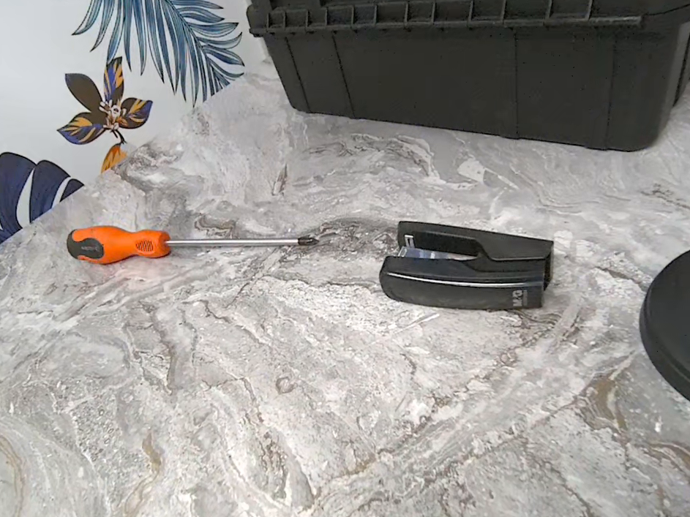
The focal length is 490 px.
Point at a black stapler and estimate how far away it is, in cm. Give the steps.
Location: (469, 269)
Edges: (385, 259), (550, 279)
Size in pixels = √((550 - 385)² + (279 - 259)²) = 166 px
Physical size ≈ 10.2 cm
Depth = focal length · physical size / size in pixels = 490 · 10.2 / 166 = 30.1 cm
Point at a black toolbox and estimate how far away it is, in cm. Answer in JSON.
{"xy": [513, 1], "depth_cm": 34.5}
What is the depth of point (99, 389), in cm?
36.7
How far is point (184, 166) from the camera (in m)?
0.600
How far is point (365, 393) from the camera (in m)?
0.296
